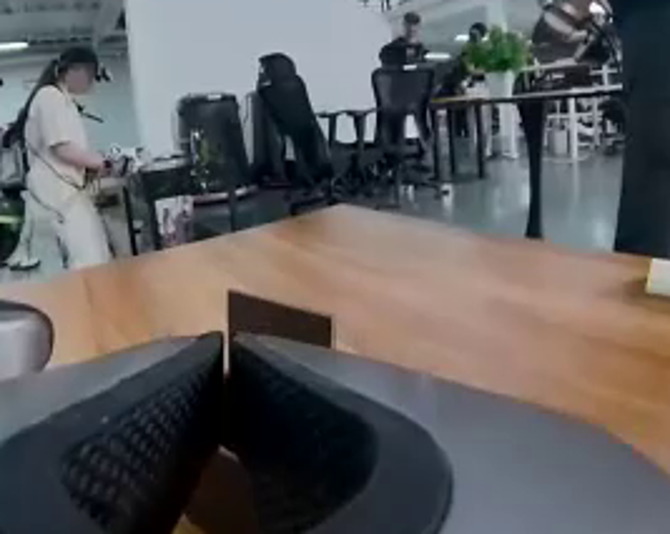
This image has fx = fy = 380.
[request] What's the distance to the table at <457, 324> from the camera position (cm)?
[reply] about 50.2 centimetres
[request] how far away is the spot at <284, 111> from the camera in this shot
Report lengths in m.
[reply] about 2.029 metres
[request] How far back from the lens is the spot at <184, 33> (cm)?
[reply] about 280.0 centimetres
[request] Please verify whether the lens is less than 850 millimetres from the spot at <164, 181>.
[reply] nope
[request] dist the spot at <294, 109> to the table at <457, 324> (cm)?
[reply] about 181.0 centimetres
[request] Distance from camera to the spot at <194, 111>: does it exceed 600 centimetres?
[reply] nope
